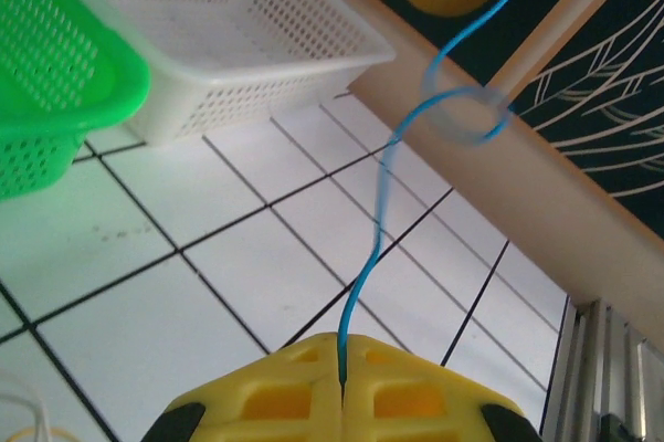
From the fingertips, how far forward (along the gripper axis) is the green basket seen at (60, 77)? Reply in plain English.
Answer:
Estimated 232 millimeters.
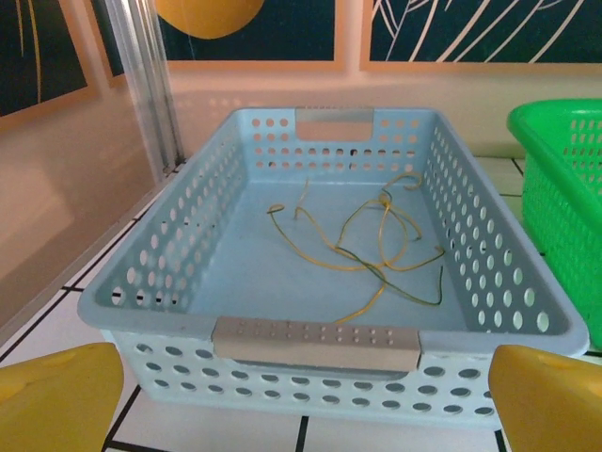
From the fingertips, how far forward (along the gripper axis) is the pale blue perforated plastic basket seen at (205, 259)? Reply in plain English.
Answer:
Estimated 180 millimeters.
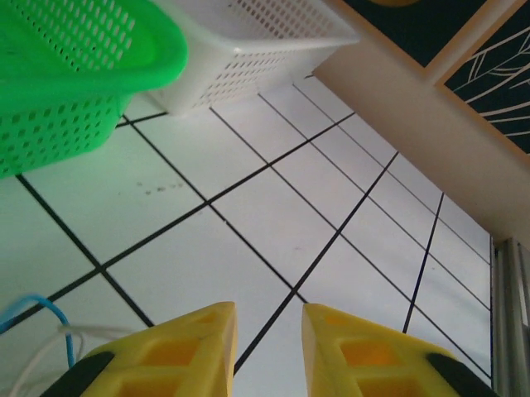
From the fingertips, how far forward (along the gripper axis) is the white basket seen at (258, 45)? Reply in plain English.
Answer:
Estimated 210 millimeters.
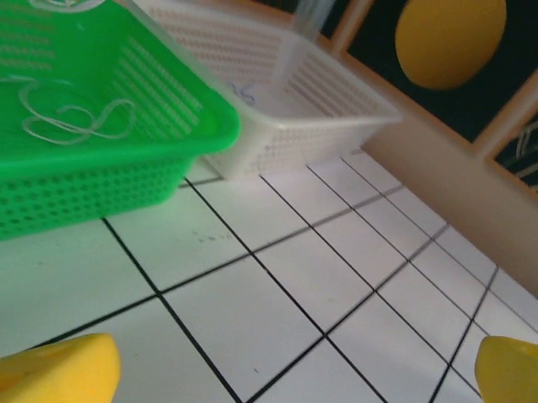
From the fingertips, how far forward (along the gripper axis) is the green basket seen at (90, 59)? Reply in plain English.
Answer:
Estimated 345 millimeters.
